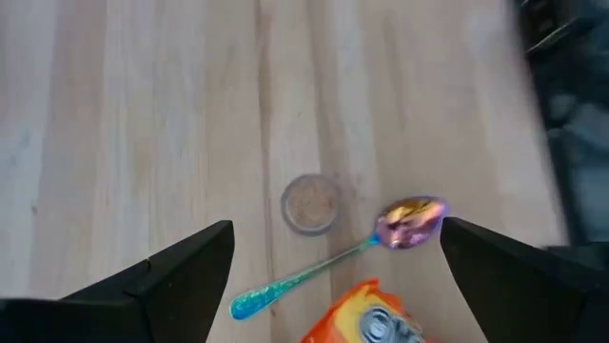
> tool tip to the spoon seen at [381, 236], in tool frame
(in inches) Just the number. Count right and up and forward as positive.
[+1.9, -3.0, +4.7]
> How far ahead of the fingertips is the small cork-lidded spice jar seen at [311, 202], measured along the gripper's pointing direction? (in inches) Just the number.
5.4
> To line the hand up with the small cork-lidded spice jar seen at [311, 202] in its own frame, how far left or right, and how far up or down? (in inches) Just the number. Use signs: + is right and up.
[-0.3, -2.1]
